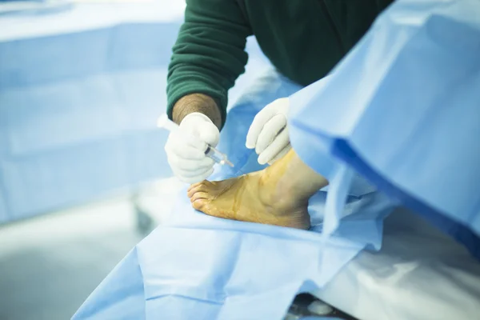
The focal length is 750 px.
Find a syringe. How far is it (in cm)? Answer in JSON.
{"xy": [209, 150], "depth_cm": 137.2}
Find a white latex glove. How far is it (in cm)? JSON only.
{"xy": [192, 148], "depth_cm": 136.3}
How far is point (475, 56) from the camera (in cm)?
100.4
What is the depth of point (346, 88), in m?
1.053
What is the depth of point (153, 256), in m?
1.288
